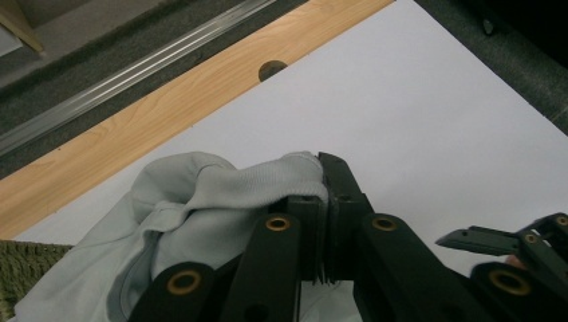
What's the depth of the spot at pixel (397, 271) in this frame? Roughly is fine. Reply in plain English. Around 6 cm.
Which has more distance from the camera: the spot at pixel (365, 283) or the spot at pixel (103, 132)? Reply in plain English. The spot at pixel (103, 132), I'd say.
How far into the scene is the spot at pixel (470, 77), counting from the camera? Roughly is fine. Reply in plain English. About 42 cm from the camera.
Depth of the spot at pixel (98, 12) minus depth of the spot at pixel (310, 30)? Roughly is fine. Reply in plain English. The spot at pixel (98, 12) is farther by 78 cm.
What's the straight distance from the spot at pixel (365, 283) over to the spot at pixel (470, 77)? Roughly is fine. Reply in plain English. Roughly 45 cm in a straight line.
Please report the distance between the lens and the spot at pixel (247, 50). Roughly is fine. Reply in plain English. The camera is 46 cm from the spot at pixel (247, 50).
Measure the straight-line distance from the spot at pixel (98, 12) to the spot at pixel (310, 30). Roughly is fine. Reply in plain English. About 123 cm apart.
